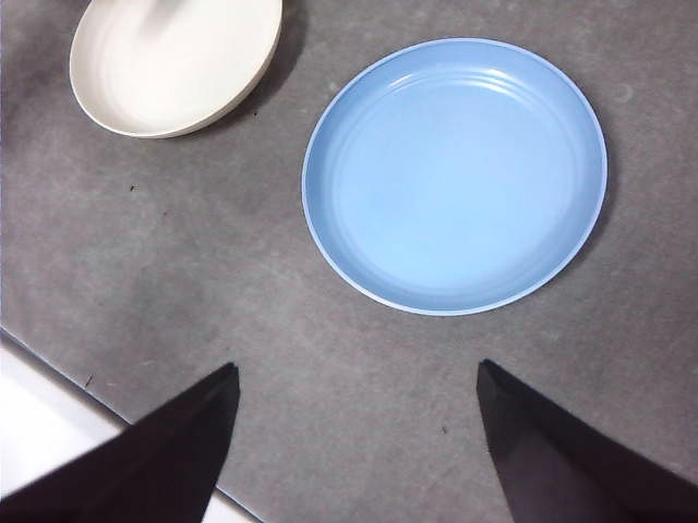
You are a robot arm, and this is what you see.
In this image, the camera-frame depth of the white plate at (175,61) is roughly 43.4 centimetres.
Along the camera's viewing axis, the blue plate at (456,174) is 34.9 centimetres out.
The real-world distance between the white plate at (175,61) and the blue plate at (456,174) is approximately 27.1 centimetres.
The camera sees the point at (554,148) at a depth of 33.5 centimetres.
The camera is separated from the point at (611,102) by 34.4 centimetres.
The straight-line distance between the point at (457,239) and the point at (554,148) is 9.0 centimetres.
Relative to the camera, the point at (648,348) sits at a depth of 29.6 centimetres.
